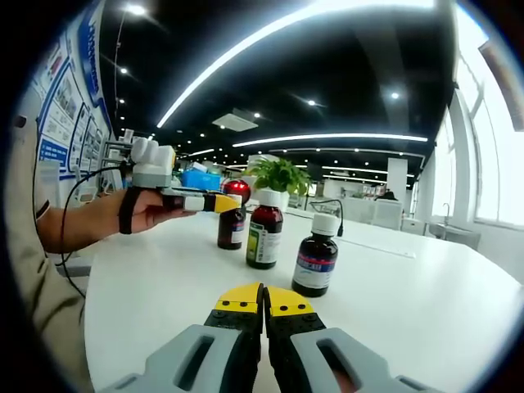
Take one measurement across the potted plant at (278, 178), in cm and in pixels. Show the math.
Physical span ≈ 28.6 cm
Edges: (258, 161), (295, 192)
Apparent span = √((295 − 258)² + (192 − 161)²) = 48 px
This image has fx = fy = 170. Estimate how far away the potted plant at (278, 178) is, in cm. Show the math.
Distance = focal length × physical span / apparent span = 170 × 28.6 / 48 = 101.3 cm
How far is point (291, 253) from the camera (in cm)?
33.9
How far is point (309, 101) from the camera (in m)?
2.938
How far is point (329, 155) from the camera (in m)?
4.963
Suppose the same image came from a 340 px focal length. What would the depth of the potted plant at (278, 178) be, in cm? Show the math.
Distance = focal length × physical span / apparent span = 340 × 28.6 / 48 = 202.6 cm
